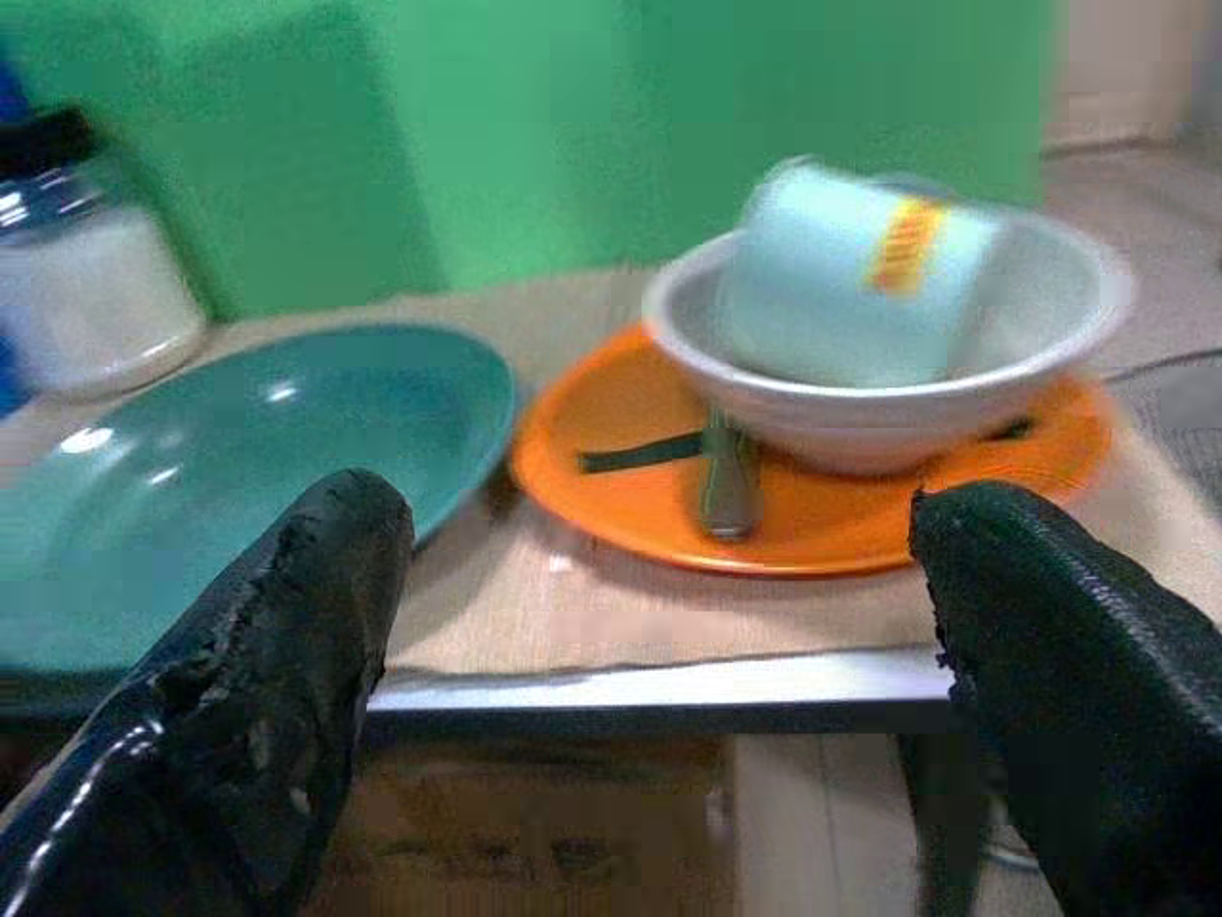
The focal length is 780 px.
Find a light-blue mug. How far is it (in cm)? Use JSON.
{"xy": [854, 276], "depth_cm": 26.5}
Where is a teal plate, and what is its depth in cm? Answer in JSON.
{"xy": [155, 495], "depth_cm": 36.1}
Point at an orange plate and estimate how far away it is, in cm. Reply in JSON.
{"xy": [825, 524], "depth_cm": 27.7}
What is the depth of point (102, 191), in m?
0.470
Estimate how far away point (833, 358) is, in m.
0.275
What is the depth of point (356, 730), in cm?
7.6
